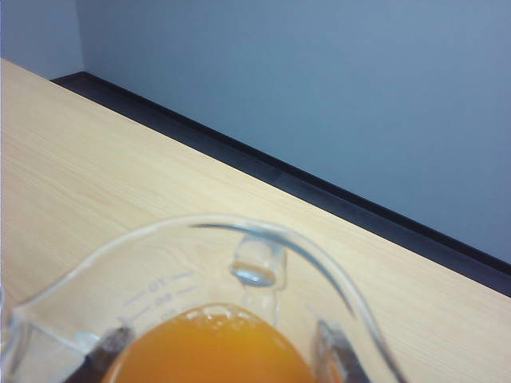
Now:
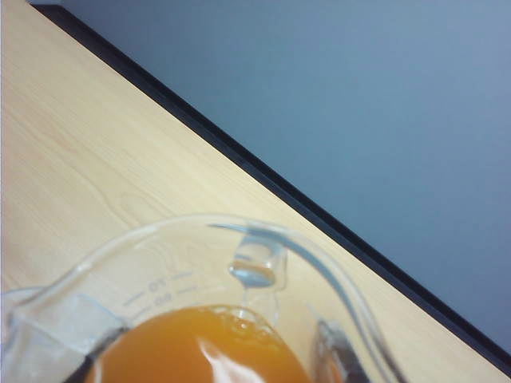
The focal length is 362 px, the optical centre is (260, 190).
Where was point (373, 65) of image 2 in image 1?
[386, 46]
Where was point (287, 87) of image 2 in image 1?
[305, 90]
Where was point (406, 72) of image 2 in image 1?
[421, 43]
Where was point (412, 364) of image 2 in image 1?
[482, 341]
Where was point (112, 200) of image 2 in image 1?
[151, 237]
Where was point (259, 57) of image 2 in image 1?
[271, 69]
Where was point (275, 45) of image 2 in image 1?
[283, 53]
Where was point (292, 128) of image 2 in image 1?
[320, 129]
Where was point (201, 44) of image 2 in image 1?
[215, 72]
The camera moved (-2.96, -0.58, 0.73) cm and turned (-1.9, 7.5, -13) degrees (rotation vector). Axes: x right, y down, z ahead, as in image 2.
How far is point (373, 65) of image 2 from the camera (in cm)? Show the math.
Same point in image 1: (386, 46)
Lens distortion: small
Corrected for the turn = (386, 46) rotated by (1.9, -7.5, 13) degrees = (366, 64)
Shift in x = 366 - 373 = -7 px, too small to triangulate
Depth by eye ≈ 144.0 cm
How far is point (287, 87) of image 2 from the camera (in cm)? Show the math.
Same point in image 1: (305, 90)
Lens distortion: small
Corrected for the turn = (305, 90) rotated by (1.9, -7.5, 13) degrees = (281, 86)
Shift in x = 281 - 287 = -6 px, too small to triangulate
Depth by eye ≈ 164.2 cm
